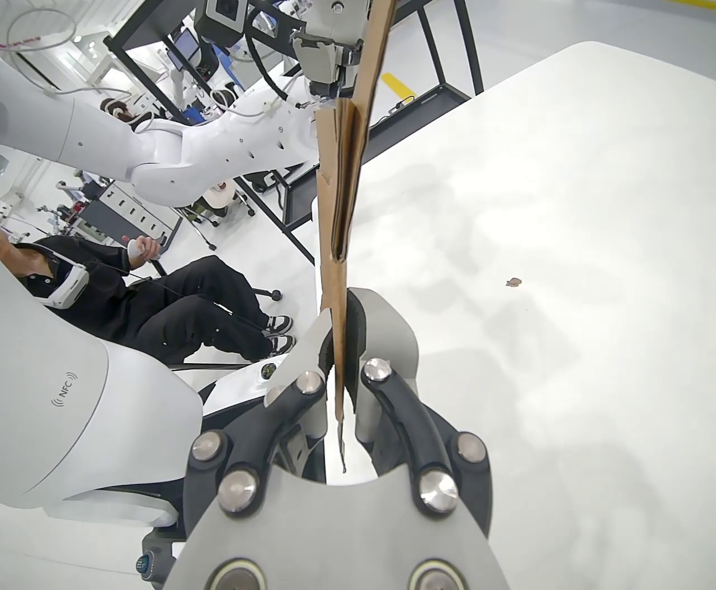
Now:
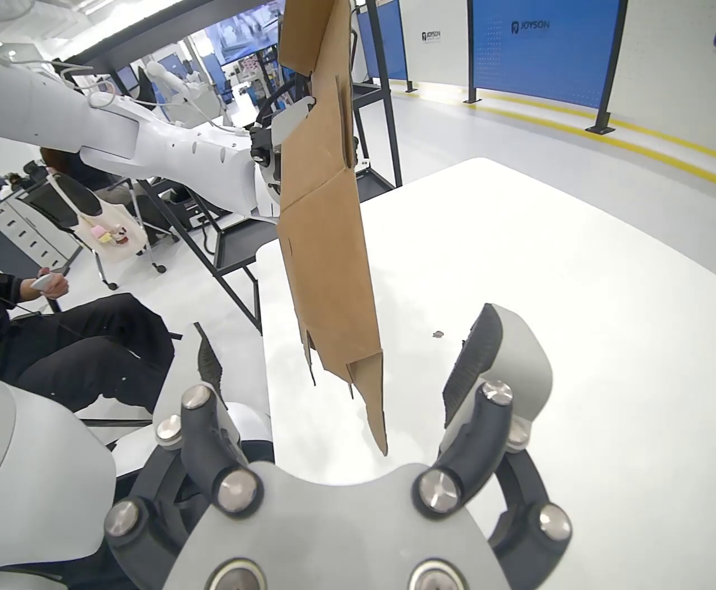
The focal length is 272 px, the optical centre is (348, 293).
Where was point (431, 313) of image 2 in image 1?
[508, 256]
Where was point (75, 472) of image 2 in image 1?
[166, 414]
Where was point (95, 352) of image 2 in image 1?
[192, 308]
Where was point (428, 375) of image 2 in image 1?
[501, 333]
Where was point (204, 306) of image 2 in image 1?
[284, 261]
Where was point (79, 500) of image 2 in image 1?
[171, 437]
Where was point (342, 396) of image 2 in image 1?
hidden
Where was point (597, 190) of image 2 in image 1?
out of view
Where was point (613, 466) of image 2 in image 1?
out of view
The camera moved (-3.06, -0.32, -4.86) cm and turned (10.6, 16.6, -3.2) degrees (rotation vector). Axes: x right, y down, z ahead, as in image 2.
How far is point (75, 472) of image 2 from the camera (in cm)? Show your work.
Match in image 1: (166, 414)
Lens distortion: too large to triangulate
Estimated depth ≈ 29.1 cm
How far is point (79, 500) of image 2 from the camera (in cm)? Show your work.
Match in image 1: (171, 437)
Lens distortion: too large to triangulate
Estimated depth ≈ 28.8 cm
